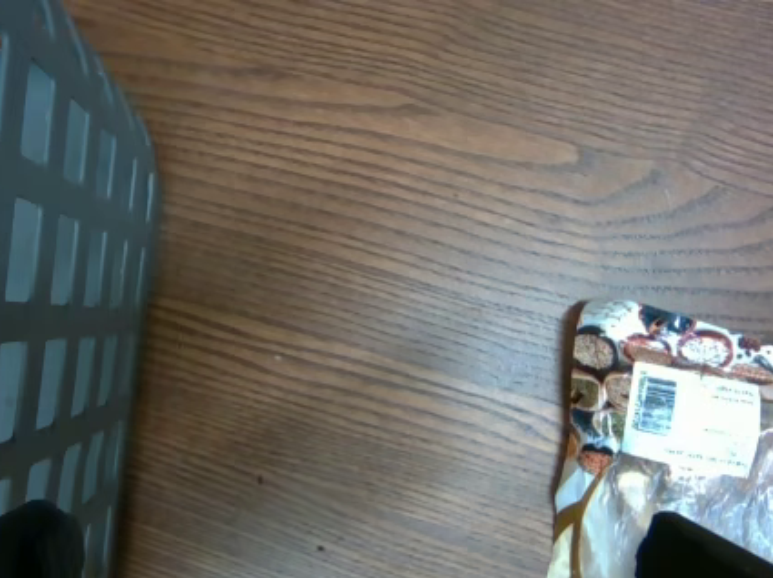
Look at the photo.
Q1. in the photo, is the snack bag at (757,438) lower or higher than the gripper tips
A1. Higher.

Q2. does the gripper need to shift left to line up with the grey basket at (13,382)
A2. Yes.

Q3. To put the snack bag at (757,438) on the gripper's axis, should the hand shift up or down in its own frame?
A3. Down.

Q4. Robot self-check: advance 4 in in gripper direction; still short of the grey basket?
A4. No.

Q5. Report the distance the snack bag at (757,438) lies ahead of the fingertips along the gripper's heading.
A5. 5.0 in.

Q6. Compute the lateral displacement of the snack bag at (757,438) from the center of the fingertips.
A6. Right by 6.6 in.

